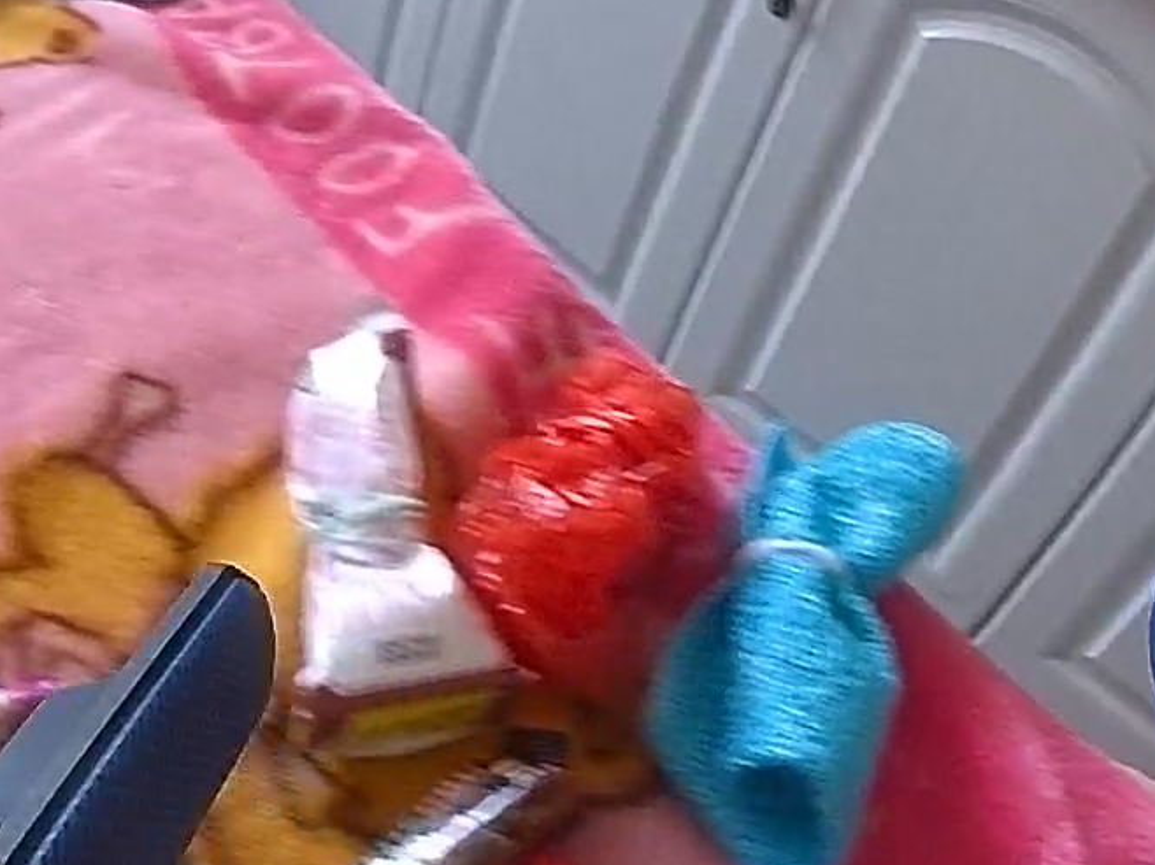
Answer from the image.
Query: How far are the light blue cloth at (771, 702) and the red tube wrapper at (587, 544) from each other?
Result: It comes to 5.7 cm.
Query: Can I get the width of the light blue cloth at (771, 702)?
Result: Around 5.7 cm, I'd say.
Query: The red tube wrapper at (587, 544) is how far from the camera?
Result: It's about 24.9 cm away.
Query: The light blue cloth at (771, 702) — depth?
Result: About 23.8 cm from the camera.
